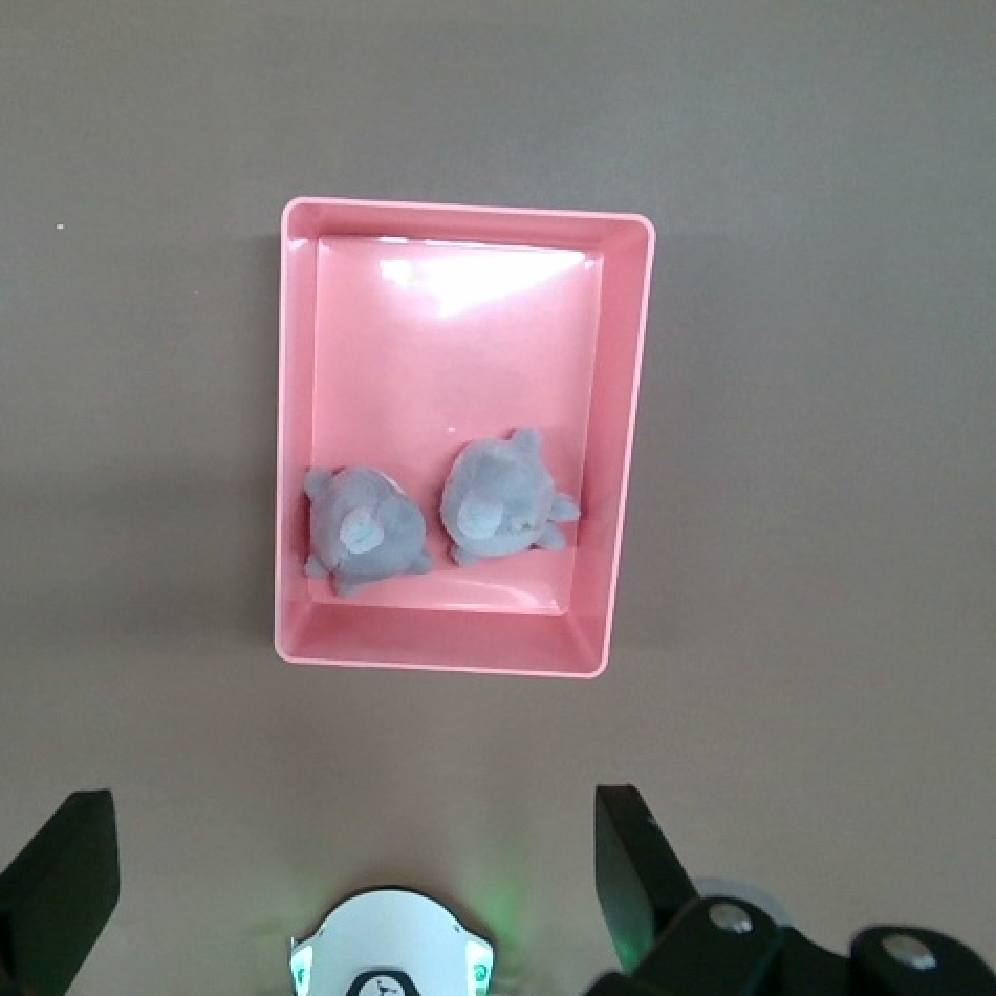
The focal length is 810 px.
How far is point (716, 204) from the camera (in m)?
0.604
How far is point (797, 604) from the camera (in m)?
0.676
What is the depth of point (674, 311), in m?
0.623
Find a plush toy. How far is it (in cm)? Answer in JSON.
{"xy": [500, 502], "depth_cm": 58.8}
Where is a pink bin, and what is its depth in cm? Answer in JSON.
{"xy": [439, 326], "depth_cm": 63.0}
